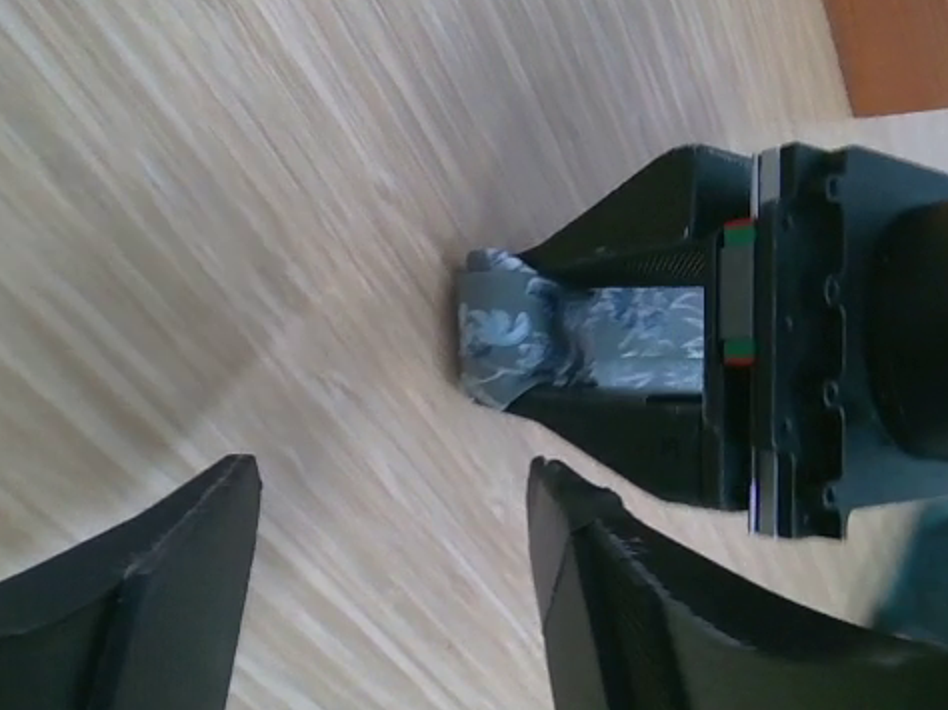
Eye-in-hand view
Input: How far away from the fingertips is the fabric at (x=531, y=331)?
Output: The fingertips are 8.3 centimeters from the fabric at (x=531, y=331).
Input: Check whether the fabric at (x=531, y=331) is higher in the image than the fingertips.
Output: Yes.
